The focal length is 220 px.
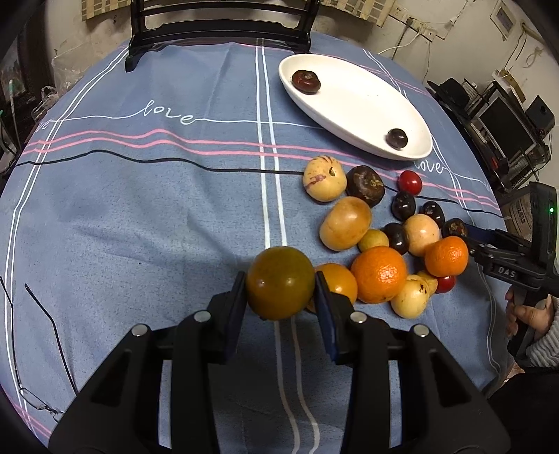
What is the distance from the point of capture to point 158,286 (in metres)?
0.129

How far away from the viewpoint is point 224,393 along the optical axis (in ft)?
0.346

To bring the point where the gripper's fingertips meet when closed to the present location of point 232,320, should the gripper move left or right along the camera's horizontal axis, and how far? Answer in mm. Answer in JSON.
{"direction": "left", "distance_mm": 19}

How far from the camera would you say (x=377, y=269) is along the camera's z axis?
135 mm

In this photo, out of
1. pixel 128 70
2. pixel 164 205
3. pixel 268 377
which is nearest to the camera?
pixel 268 377

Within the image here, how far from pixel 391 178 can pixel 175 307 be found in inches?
10.22

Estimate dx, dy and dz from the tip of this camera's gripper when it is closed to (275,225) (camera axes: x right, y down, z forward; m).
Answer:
(-0.003, -0.032, 0.044)

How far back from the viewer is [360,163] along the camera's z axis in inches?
9.03

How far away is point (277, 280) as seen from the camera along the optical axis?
0.330 ft

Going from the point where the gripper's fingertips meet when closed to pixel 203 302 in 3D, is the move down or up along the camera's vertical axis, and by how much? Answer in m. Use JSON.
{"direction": "down", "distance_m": 0.021}

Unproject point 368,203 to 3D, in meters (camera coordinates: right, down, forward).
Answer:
(0.085, -0.017, 0.192)

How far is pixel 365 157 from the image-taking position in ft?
0.779

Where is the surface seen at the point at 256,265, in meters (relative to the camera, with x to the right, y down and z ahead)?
(-0.011, 0.022, 0.109)

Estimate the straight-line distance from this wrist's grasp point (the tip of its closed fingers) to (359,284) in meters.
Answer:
0.058

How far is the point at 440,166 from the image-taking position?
0.271 meters

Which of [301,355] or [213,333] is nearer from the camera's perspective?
[213,333]

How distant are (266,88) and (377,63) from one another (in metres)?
0.386

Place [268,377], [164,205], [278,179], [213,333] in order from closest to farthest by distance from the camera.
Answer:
[213,333] < [268,377] < [164,205] < [278,179]

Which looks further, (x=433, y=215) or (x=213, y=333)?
(x=433, y=215)

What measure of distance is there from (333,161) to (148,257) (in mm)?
170

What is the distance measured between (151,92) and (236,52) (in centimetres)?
19.2

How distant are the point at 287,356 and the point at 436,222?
0.208 metres

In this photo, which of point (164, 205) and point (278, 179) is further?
point (278, 179)

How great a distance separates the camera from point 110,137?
166 mm

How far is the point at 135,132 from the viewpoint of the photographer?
177mm

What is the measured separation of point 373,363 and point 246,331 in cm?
10.0

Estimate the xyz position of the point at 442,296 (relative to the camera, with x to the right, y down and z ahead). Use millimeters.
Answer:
(178, 82, 174)
